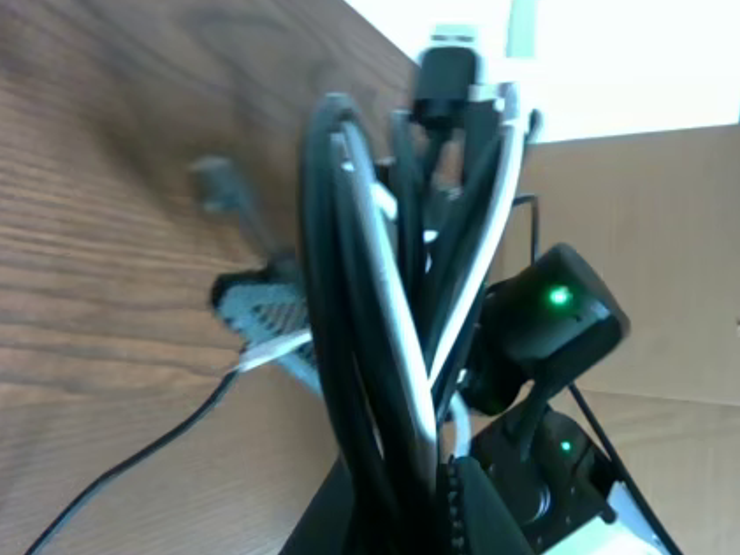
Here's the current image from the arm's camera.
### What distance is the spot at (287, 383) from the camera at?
That's 49.1cm.

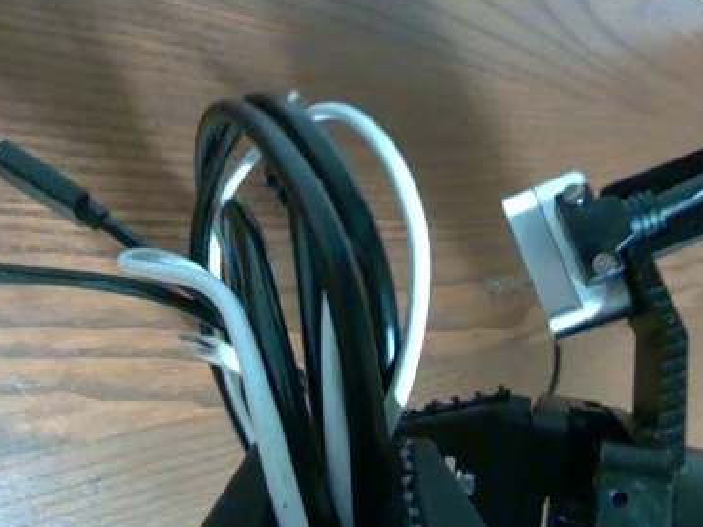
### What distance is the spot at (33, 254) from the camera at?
That's 23.4cm.

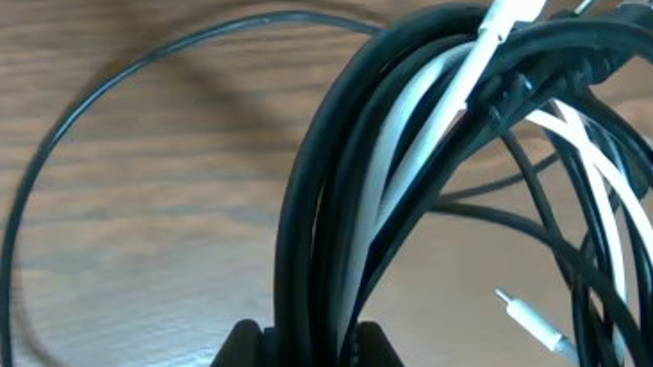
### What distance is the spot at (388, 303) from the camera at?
That's 29.2cm.

